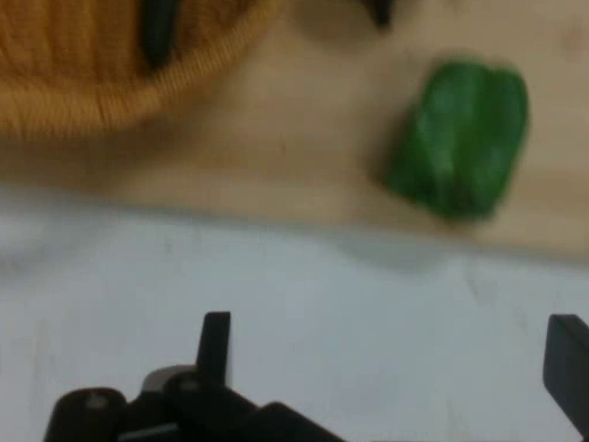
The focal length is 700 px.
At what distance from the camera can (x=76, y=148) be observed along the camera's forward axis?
1.429ft

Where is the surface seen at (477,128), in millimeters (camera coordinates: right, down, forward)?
(100, -50, 389)

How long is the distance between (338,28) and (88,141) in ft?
0.57

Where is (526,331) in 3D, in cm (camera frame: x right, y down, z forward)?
(13.1, 6.3, 41.0)

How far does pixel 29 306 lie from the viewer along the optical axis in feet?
1.36

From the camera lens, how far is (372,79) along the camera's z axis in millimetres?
446

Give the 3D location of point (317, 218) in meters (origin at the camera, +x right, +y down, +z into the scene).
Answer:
(0.014, -0.001, 0.425)

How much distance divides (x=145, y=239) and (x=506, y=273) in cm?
21.4

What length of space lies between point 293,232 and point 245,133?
0.230ft

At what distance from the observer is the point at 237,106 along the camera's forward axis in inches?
17.41

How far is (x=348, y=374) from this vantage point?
1.327ft

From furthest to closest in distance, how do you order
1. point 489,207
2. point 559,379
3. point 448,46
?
point 448,46
point 489,207
point 559,379

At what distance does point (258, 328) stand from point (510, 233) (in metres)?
0.16

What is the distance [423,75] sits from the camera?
1.468 feet

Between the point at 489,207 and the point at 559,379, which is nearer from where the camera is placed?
the point at 559,379

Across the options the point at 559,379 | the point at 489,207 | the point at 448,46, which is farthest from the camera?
the point at 448,46

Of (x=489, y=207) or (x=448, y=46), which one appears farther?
(x=448, y=46)

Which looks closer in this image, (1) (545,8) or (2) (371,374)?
(2) (371,374)

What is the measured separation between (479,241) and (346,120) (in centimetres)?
10.9

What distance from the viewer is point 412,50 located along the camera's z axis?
1.481ft

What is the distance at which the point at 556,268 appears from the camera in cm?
41.9

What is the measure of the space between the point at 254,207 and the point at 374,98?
0.336ft

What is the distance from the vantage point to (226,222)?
16.73 inches
